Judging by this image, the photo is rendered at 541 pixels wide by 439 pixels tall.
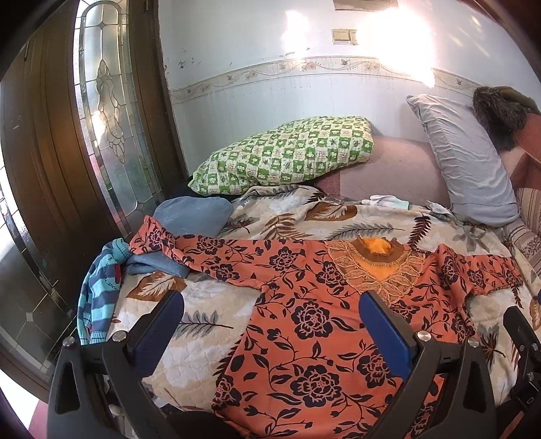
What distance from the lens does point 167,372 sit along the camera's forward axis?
277 mm

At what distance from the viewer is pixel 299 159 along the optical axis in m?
0.643

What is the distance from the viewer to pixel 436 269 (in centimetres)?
37.9

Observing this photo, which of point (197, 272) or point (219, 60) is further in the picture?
point (219, 60)

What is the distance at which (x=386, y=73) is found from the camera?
61.0cm

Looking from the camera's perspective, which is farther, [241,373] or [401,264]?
[401,264]

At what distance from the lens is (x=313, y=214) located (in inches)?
25.29

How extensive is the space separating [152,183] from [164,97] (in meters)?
0.530

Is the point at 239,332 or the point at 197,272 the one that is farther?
the point at 197,272

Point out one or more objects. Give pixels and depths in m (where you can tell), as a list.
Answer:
- leaf-print bedspread (203, 321): 0.365 m
- grey pillow (466, 169)
- striped blue garment (98, 294): 0.375 m
- green checked pillow (284, 155): 0.654 m

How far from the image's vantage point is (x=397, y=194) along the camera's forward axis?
628mm

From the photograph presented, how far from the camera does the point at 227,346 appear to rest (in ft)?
1.043

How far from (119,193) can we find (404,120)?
1.419m

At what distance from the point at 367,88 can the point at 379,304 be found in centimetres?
99.4

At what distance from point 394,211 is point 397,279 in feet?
0.963

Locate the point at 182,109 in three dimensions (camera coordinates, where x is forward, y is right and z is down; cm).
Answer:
(105.9, -55.6, -77.8)

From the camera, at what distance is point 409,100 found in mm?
603

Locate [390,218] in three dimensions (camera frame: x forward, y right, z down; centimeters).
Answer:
(58.3, 38.4, -4.5)
